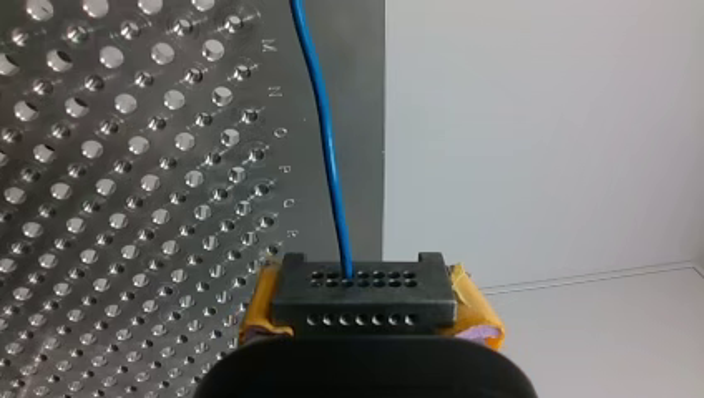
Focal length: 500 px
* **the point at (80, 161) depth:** 9 in
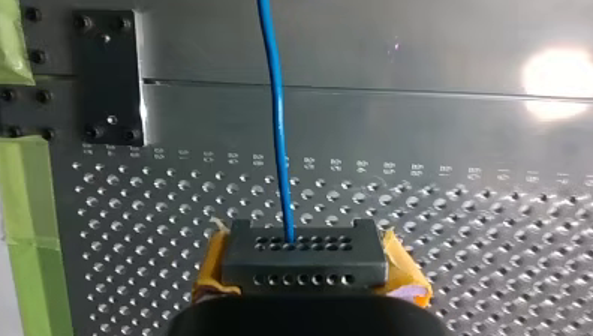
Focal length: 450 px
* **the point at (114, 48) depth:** 13 in
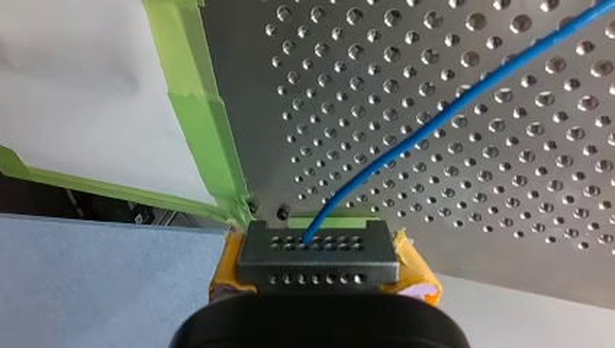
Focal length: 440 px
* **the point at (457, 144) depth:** 11 in
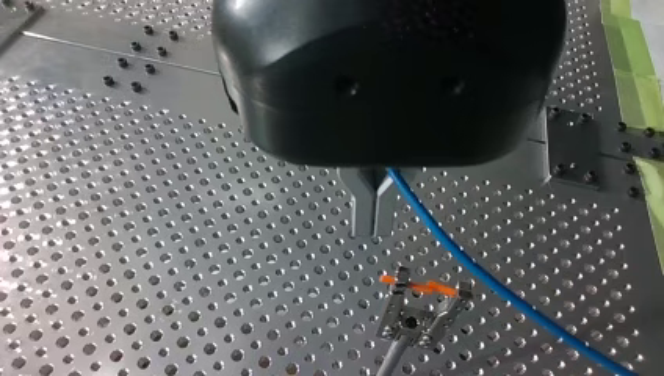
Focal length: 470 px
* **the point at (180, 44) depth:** 21 in
